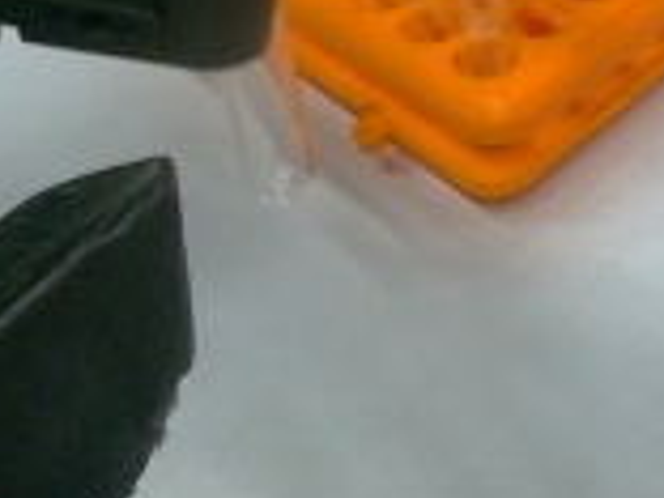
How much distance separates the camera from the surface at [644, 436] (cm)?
About 22.3 centimetres.
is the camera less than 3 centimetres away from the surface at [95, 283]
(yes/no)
No.
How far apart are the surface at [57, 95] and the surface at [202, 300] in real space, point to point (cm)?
About 11.5 centimetres.
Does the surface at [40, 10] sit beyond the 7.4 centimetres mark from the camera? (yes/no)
Yes.
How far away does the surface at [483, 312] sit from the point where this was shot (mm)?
About 256 millimetres.
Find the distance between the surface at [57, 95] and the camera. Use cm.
About 35.2 centimetres.
